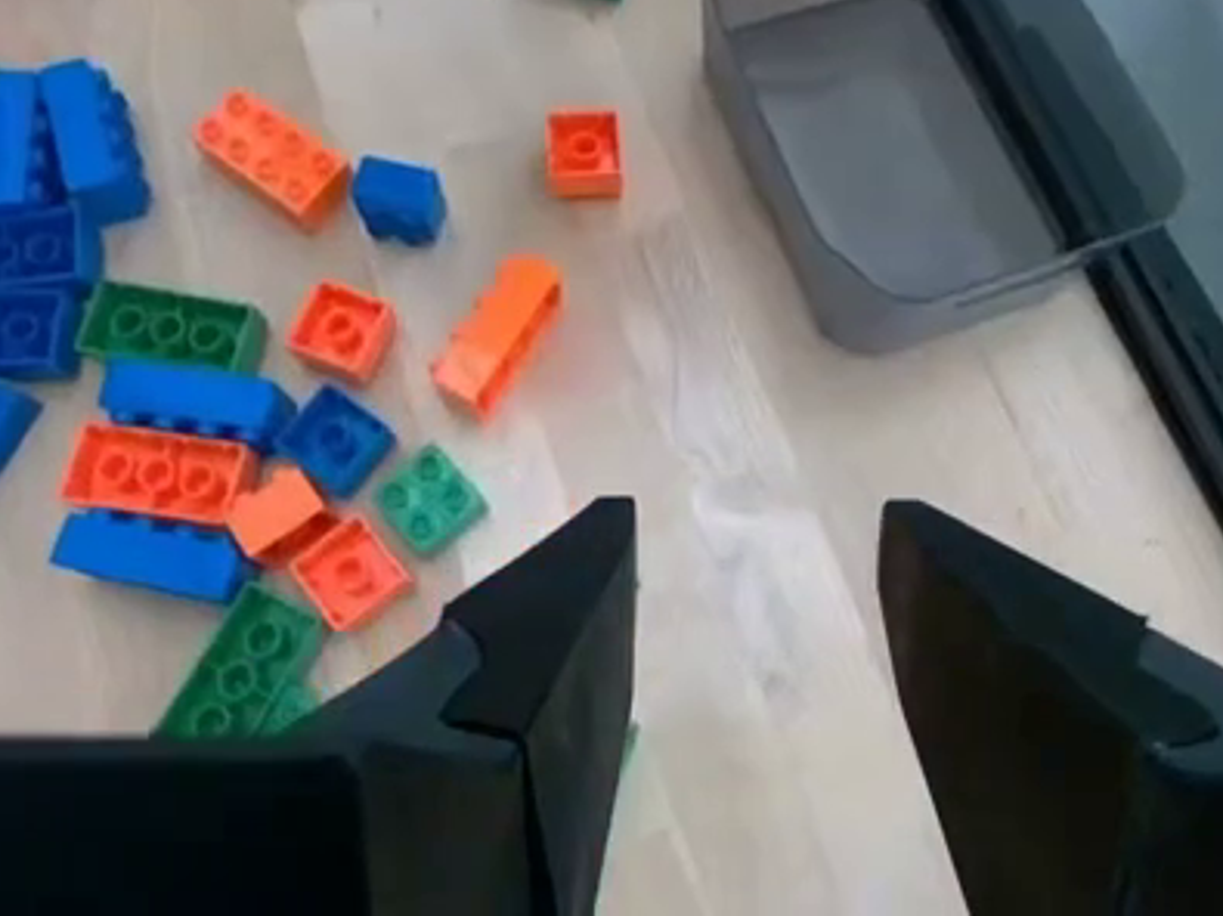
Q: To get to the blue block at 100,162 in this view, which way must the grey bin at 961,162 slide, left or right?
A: left
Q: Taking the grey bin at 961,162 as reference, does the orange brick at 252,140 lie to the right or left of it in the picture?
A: left
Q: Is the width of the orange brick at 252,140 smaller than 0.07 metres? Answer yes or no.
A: yes
